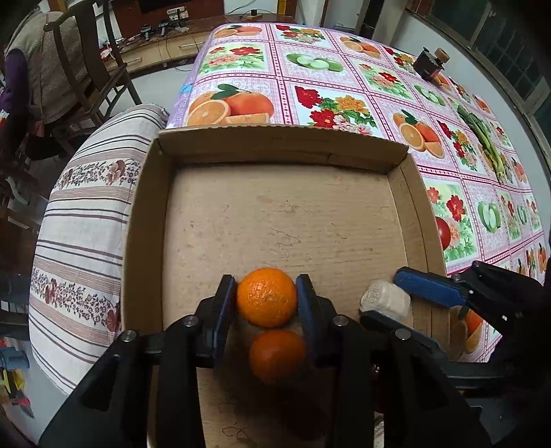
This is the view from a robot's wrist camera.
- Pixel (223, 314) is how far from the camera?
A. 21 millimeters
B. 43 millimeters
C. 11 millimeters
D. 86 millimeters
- D. 86 millimeters
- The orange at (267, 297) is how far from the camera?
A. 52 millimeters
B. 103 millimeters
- B. 103 millimeters
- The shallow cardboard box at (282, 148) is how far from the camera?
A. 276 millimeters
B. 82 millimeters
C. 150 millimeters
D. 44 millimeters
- C. 150 millimeters
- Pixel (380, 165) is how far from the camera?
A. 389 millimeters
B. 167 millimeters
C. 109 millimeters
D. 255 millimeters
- B. 167 millimeters
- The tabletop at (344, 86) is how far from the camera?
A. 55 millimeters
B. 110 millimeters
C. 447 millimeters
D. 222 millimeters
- D. 222 millimeters
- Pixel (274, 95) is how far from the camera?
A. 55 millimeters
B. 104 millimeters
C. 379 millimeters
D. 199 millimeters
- D. 199 millimeters
